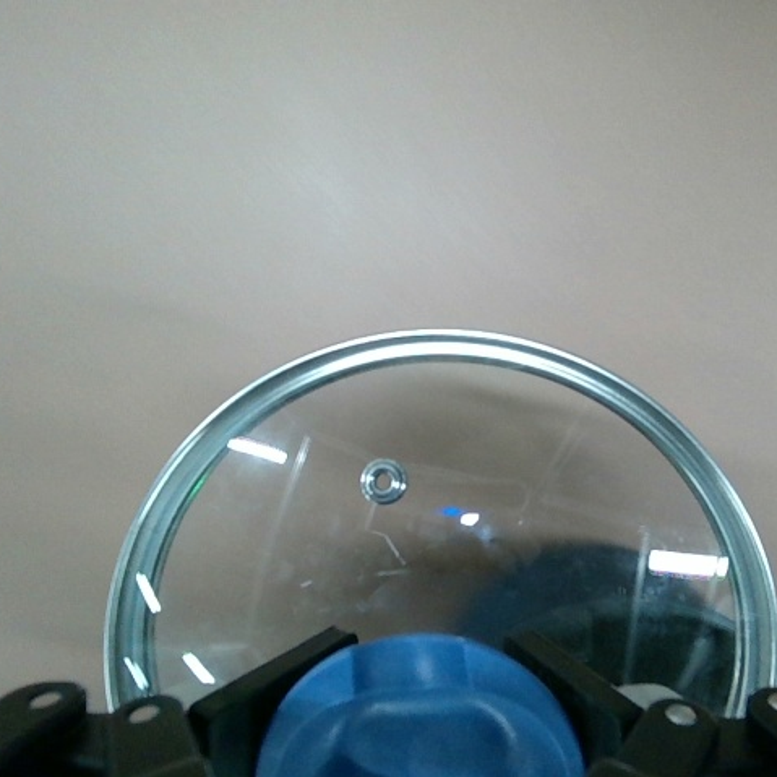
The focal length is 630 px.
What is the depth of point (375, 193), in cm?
29.9
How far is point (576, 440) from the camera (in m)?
0.288
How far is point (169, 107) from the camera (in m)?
0.287
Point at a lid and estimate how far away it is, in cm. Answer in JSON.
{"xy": [474, 485], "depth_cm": 27.9}
